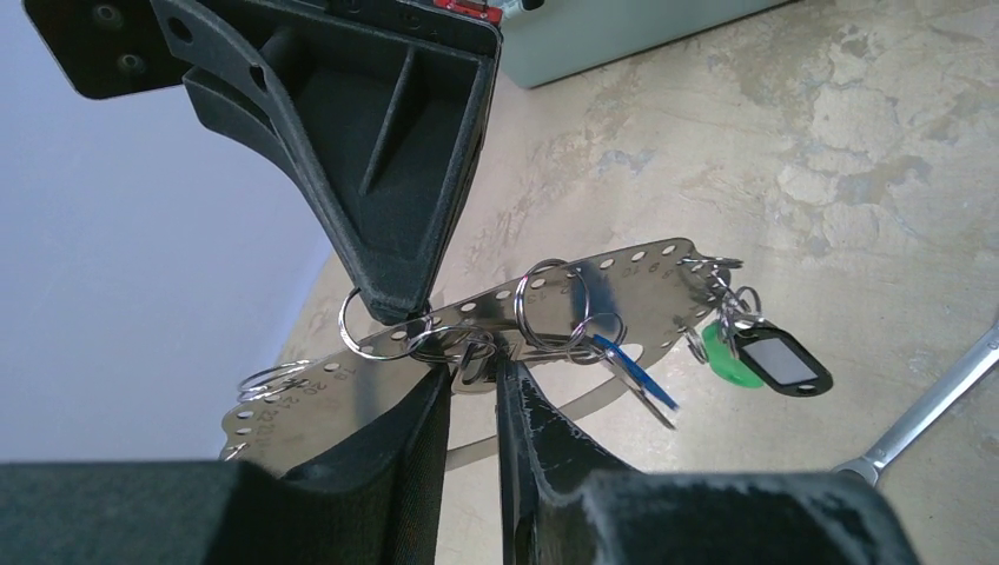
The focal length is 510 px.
Of the gripper's left or right sides in the wrist camera view, which one lacks the black tag at 787,361? -> left
If a line-scan sensor read this frame column by column starting from the right edge, which would it capture first, the blue-headed key at 633,370 or the black tag at 787,361? -> the black tag
Turned upside down by a half turn, would the image show the green tag at 727,361 in its left half? -> yes
